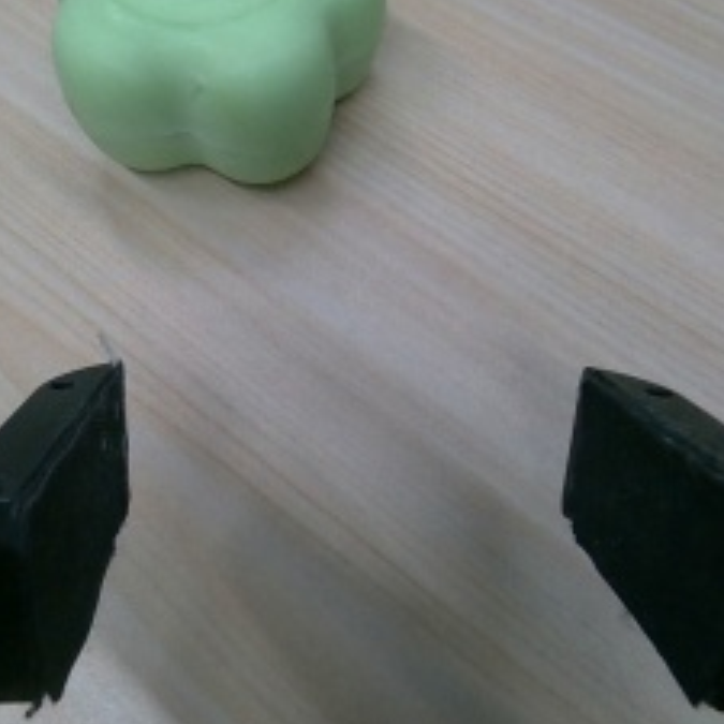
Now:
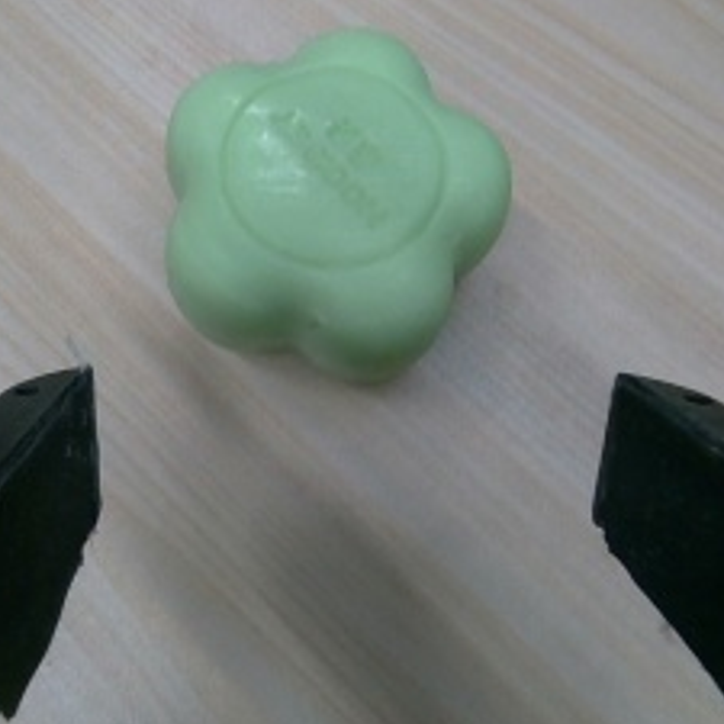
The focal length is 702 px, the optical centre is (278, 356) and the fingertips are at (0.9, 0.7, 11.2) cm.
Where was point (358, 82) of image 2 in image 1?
out of view
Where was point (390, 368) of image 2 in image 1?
[288, 161]
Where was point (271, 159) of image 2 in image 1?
out of view
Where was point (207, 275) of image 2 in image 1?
[90, 54]
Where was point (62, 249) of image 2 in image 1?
out of view
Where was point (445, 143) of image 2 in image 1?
out of view
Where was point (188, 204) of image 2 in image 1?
[67, 1]
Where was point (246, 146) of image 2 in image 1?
out of view
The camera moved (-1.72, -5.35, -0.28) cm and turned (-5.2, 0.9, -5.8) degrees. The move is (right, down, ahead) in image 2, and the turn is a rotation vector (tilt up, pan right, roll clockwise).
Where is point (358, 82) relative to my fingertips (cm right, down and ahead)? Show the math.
Match in image 1: out of view, so can't triangulate
Estimated depth ≈ 12.6 cm
Right of the camera = (x − centre x) × depth / focal length = (358 − 278) × 12.6 / 702 = 1.4 cm
Down from the camera = (y − centre y) × depth / focal length = (82 − 356) × 12.6 / 702 = -4.9 cm
Offset = (right, down, depth) − fingertips = (1.4, -4.9, 12.6) − (0.9, 0.7, 11.2) = (0.5, -5.6, 1.4) cm
If I closed now, would that point be between the fingertips? no
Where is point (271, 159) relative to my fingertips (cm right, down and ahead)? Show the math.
Match in image 1: out of view, so can't triangulate
Estimated depth ≈ 12.1 cm
Right of the camera = (x − centre x) × depth / focal length = (271 − 278) × 12.1 / 702 = -0.1 cm
Down from the camera = (y − centre y) × depth / focal length = (159 − 356) × 12.1 / 702 = -3.4 cm
Offset = (right, down, depth) − fingertips = (-0.1, -3.4, 12.1) − (0.9, 0.7, 11.2) = (-1.0, -4.1, 0.9) cm
If I closed now, would that point be between the fingertips? no
